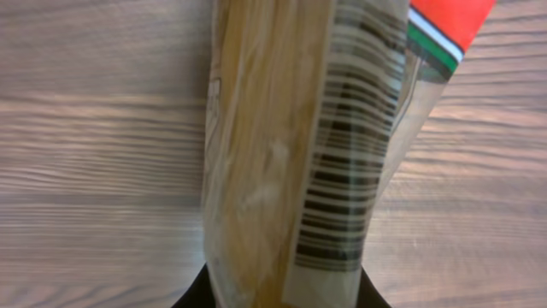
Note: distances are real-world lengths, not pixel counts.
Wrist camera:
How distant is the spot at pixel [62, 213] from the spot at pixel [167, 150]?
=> 0.100 m.
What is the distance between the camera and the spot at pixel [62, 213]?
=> 0.207 m.
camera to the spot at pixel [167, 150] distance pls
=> 0.190 m.
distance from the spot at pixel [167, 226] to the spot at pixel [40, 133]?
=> 0.105 m.
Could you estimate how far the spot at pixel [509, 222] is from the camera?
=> 0.223 m.
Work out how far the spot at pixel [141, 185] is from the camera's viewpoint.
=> 0.199 m.
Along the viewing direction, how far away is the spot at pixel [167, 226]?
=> 0.214 m.
